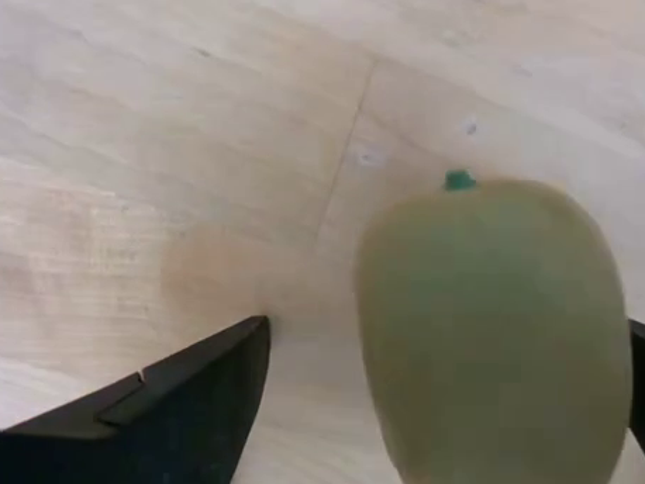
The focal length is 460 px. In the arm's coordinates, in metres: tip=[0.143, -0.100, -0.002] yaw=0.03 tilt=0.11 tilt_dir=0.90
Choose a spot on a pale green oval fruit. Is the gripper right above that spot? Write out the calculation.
Pale green oval fruit: at (490, 324)
Going straight down, the gripper lands at: (431, 332)
Offset right in the picture ≈ 0.005 m
Offset up in the picture ≈ 0.015 m
Picture right, in the arm's axes = (cos(yaw), sin(yaw)) = (cos(0.03), sin(0.03)) = (1.000, 0.030)
Picture up, in the arm's axes = (-sin(yaw), cos(yaw)) = (-0.030, 1.000)
Move = offset right * picture right + offset up * picture up = 0.005 * (1.000, 0.030) + 0.015 * (-0.030, 1.000) = (0.005, 0.015) m
Target = tip + move = (0.143, -0.100) + (0.005, 0.015) = (0.148, -0.085) m
Distance to move = sqrt(0.005^2 + 0.015^2) = 0.016 m
Lined up (within 0.02 m)? 0.016 < 0.02, so yes
